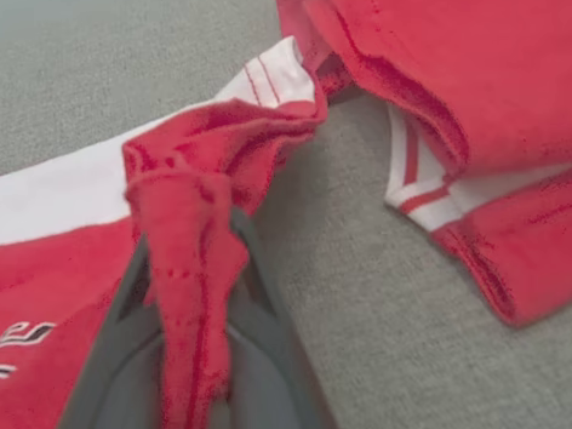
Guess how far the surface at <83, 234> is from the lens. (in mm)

164

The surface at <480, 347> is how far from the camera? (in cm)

15

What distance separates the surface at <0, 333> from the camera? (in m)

0.14

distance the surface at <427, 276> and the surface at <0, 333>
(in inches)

4

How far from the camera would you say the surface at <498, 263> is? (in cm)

15

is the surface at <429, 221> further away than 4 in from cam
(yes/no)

yes

